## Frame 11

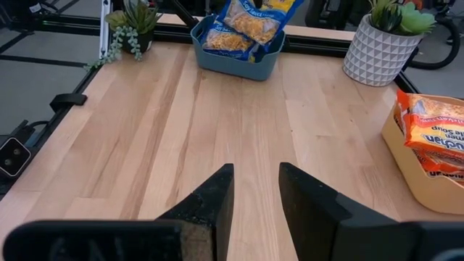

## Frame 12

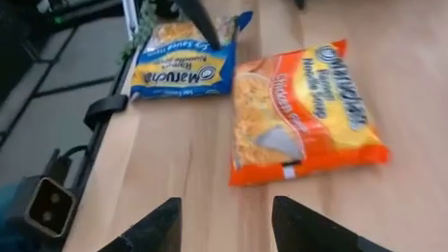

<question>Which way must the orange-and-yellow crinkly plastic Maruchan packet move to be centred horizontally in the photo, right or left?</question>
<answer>left</answer>
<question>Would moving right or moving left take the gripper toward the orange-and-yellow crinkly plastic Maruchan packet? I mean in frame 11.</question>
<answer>right</answer>
